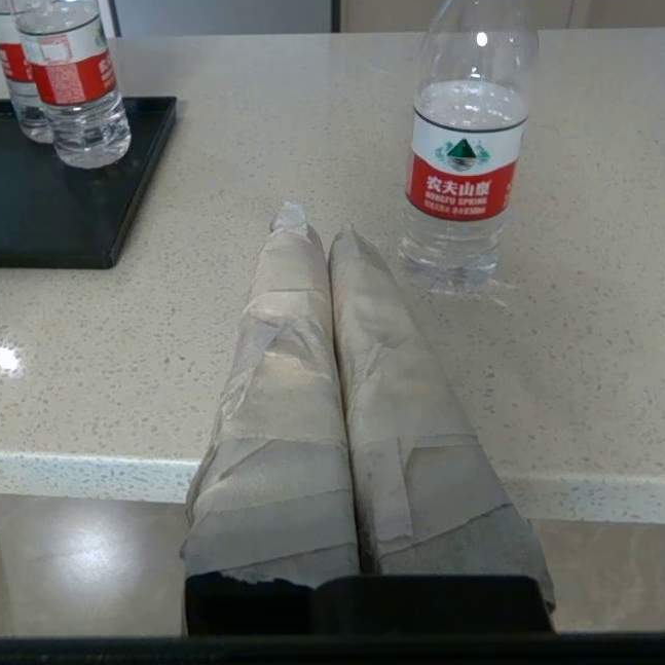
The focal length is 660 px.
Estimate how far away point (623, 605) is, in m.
1.108
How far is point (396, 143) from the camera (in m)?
0.561
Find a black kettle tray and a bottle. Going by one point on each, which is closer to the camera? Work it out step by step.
Black kettle tray: pixel (2, 209), depth ≈ 51.2 cm
Bottle: pixel (482, 41), depth ≈ 32.2 cm
Comparison: 32.2 < 51.2
Closer to the camera: bottle
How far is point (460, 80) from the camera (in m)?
0.332
